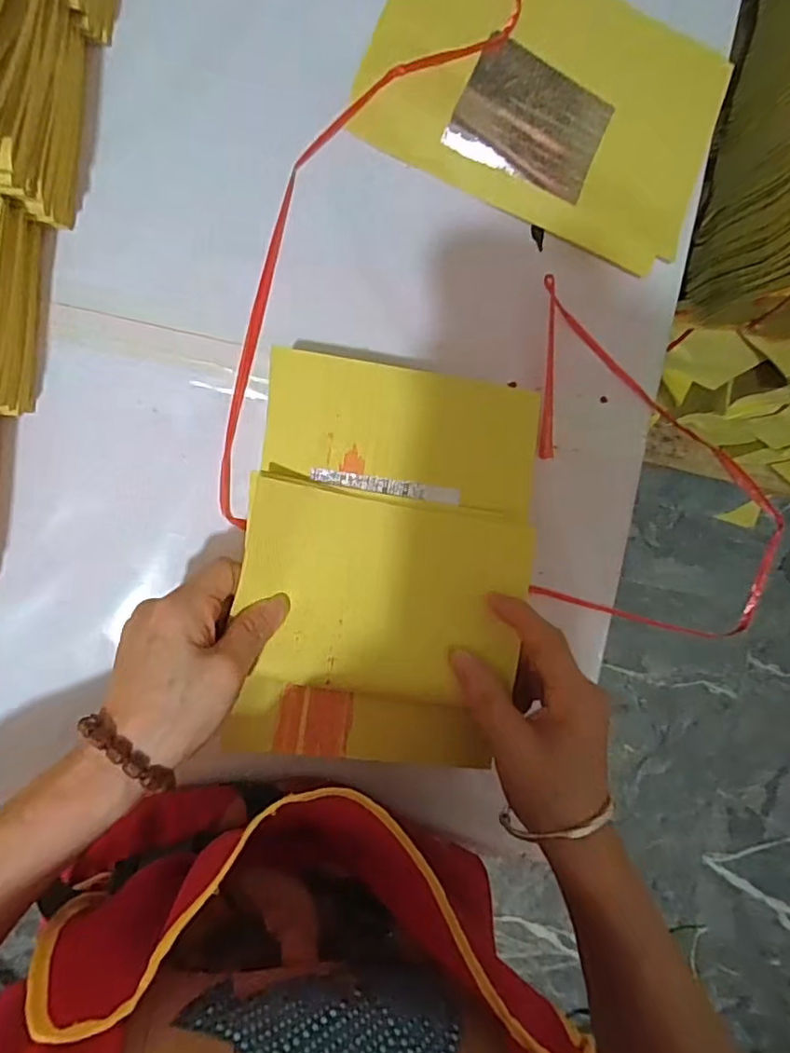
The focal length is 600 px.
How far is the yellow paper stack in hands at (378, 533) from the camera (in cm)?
33.7
